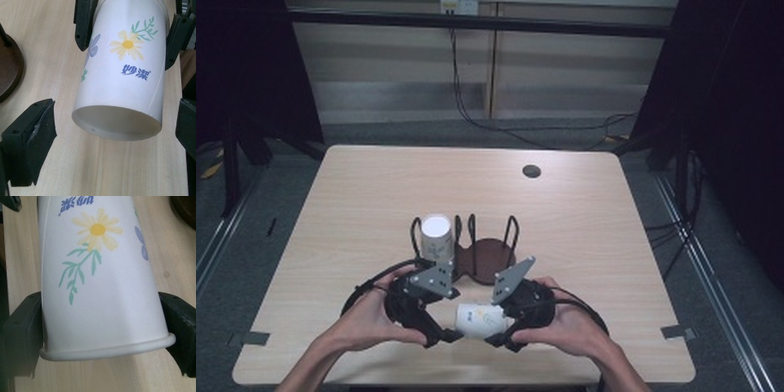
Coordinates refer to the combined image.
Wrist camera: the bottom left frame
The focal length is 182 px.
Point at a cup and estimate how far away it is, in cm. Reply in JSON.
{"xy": [100, 276], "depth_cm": 5.8}
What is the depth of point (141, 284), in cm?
6.1
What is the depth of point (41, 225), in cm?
7.5
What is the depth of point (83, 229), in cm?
6.3
